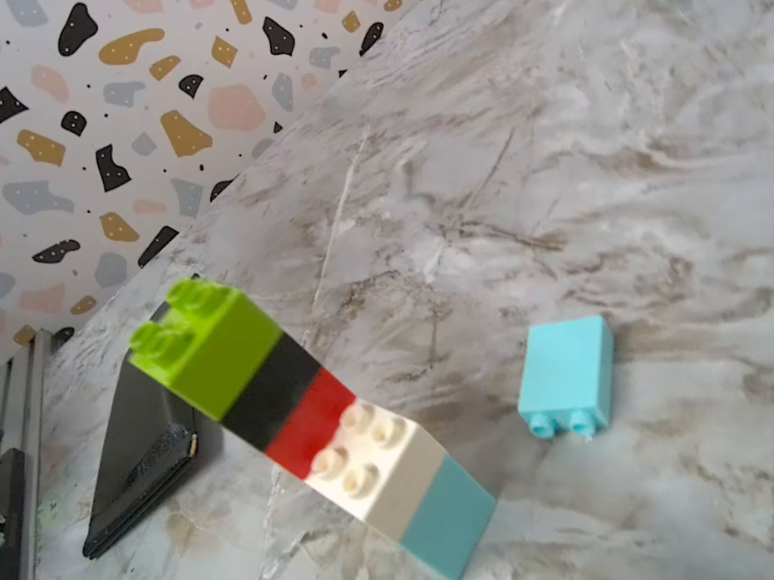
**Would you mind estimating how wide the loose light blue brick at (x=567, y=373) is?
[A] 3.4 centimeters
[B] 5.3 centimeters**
[A] 3.4 centimeters

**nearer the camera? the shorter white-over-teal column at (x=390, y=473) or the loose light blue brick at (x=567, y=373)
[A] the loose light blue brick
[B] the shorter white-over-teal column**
[B] the shorter white-over-teal column

